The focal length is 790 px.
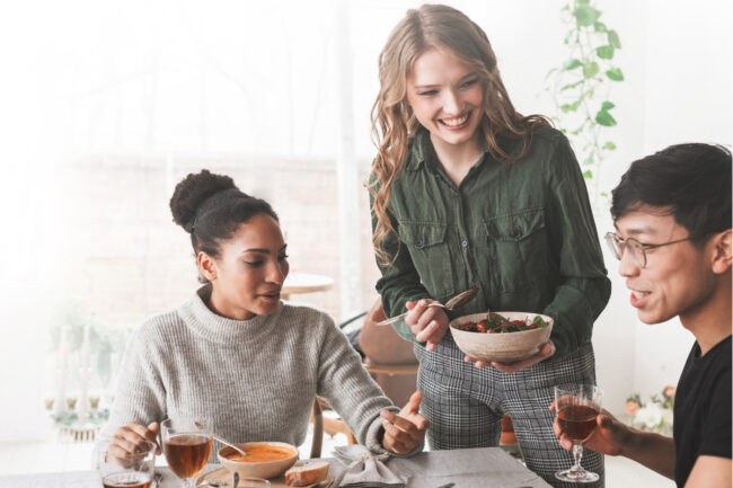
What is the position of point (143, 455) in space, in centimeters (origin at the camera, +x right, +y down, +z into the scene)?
(-37, 35, 131)

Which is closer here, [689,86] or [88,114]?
[689,86]

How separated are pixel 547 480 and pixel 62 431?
3.43 metres

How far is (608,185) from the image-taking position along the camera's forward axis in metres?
4.30

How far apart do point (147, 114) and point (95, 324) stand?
4.14ft

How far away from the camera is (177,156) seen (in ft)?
15.3

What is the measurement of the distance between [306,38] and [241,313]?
3076 mm

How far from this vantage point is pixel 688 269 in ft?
4.08

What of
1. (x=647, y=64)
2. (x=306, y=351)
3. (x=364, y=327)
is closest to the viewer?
(x=306, y=351)

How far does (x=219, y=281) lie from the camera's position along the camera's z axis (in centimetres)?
196

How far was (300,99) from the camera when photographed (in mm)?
4758

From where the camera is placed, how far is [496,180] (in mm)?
1841

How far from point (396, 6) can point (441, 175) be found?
3072 millimetres

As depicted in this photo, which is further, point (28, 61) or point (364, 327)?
point (28, 61)

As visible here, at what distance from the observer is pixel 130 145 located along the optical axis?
183 inches

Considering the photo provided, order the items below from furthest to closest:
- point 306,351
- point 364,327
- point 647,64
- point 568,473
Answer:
1. point 647,64
2. point 364,327
3. point 306,351
4. point 568,473

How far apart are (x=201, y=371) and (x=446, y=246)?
0.65 meters

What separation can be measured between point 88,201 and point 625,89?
3.07 metres

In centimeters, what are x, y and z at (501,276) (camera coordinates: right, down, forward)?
(31, 8, 185)

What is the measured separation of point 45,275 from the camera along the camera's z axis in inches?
173

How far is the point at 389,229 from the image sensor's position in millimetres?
1997

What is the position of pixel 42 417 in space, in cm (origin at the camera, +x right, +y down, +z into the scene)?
(-177, 95, 432)

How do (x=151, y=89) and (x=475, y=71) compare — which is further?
(x=151, y=89)
